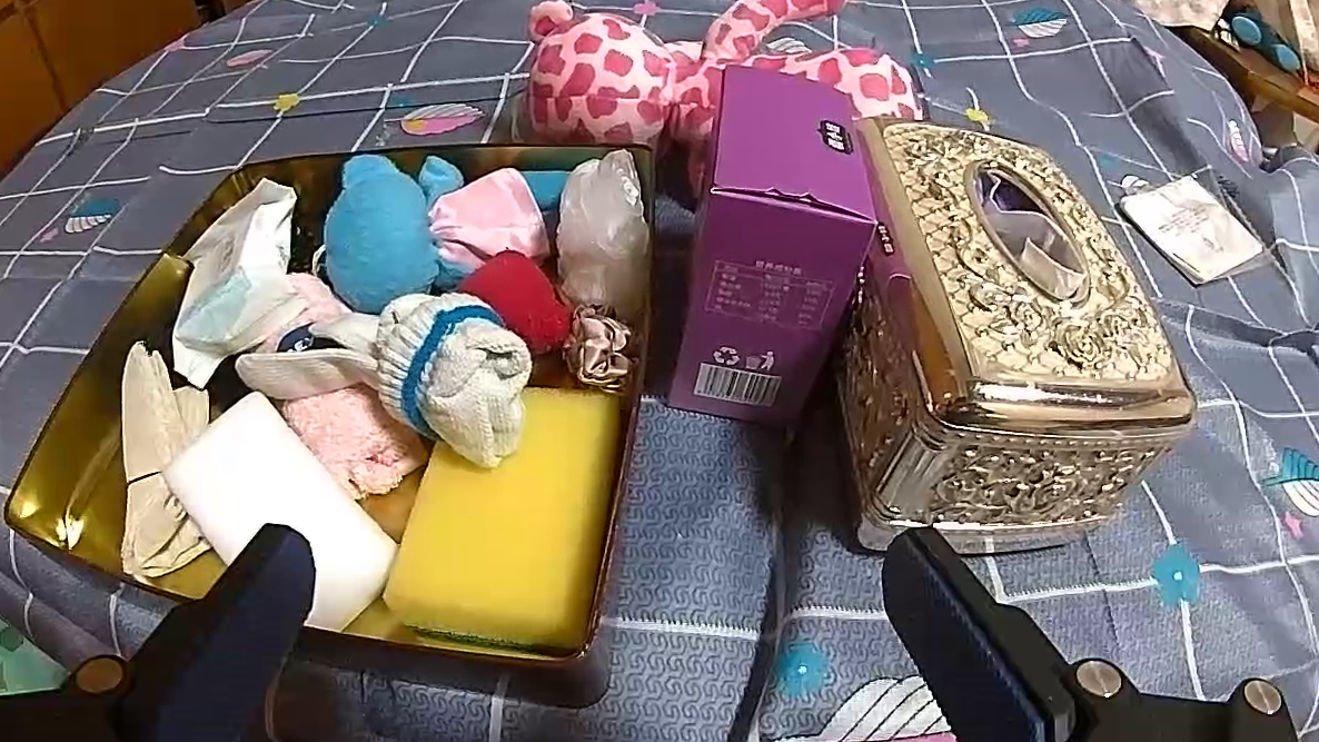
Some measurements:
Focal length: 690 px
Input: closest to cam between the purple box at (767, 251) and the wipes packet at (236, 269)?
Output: purple box
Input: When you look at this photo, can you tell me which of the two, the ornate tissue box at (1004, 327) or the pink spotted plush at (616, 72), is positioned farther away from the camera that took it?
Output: pink spotted plush
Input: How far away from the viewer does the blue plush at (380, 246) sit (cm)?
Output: 31.4
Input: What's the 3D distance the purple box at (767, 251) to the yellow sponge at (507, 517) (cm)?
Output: 12.8
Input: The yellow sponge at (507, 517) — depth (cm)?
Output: 23.1
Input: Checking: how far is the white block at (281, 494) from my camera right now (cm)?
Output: 23.5
